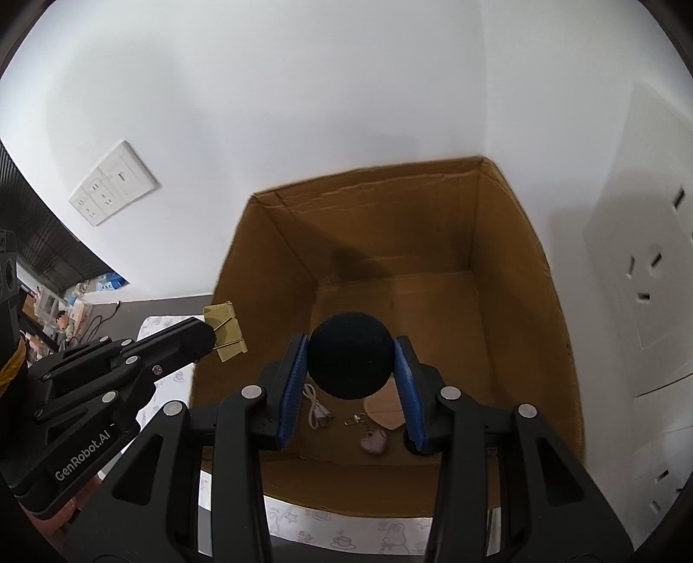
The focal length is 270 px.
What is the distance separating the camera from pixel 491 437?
2.38 inches

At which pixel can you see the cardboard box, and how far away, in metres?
(515, 242), 0.197 metres

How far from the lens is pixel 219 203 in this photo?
0.307m

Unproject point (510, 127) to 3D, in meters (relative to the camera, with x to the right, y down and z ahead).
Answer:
(0.171, -0.153, 0.196)

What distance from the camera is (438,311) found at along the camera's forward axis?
349mm

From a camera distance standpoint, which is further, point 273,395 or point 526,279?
point 526,279

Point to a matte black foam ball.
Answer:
(350, 354)

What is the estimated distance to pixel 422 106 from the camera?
204 millimetres

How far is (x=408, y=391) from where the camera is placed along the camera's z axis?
85mm

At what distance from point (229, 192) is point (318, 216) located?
115 millimetres

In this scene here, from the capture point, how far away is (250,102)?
205 mm

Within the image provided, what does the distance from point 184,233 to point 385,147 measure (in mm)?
311

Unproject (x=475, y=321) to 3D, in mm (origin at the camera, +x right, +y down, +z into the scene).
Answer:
(179, 56, 321)

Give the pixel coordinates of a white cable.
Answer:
(315, 407)

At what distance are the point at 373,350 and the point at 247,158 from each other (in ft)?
0.813

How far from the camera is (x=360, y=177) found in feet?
0.877

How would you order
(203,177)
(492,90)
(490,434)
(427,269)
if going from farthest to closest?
(427,269), (203,177), (492,90), (490,434)

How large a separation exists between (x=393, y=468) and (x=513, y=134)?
0.385 m

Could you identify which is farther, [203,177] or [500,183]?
[203,177]

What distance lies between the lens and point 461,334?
12.57 inches
